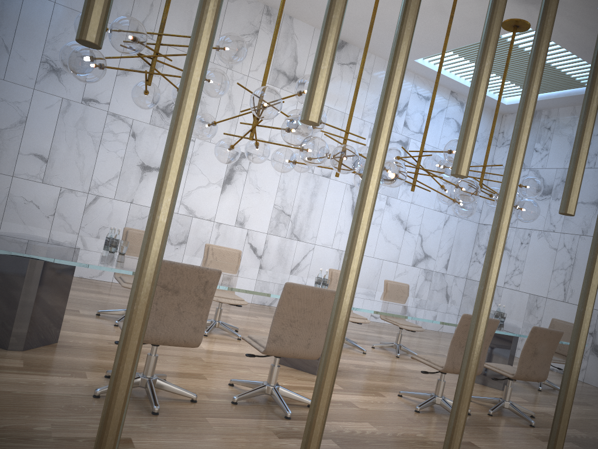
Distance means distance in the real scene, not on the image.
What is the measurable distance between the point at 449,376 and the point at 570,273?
419 centimetres

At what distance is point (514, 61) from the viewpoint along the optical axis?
29.2 feet

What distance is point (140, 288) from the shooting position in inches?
19.9

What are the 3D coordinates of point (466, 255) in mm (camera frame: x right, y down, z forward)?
(3688, 689, 11415)

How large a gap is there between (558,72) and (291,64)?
4.65 metres

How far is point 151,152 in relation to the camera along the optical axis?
8.04 meters

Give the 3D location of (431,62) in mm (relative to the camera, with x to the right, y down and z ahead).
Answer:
(2512, -3078, 9837)

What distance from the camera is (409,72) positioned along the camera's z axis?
1025 centimetres

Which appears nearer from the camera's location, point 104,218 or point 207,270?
point 207,270

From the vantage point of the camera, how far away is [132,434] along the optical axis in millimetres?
3004

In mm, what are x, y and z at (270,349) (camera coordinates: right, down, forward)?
(-211, 928, 3853)

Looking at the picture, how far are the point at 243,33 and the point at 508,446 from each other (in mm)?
7093

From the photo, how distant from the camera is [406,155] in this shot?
10.4 m

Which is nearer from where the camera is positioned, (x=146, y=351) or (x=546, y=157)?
(x=146, y=351)

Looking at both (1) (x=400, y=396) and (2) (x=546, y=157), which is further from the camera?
(2) (x=546, y=157)

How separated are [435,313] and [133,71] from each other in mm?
4020

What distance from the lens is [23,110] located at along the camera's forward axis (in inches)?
283

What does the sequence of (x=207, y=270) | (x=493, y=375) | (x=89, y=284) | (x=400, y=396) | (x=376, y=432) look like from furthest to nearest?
(x=89, y=284)
(x=493, y=375)
(x=400, y=396)
(x=376, y=432)
(x=207, y=270)

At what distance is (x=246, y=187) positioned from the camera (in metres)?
8.84

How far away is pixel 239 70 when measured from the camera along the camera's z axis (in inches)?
338

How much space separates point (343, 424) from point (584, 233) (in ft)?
24.0

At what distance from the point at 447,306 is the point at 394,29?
4.54 m

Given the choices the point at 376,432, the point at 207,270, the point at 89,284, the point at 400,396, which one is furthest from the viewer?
the point at 89,284
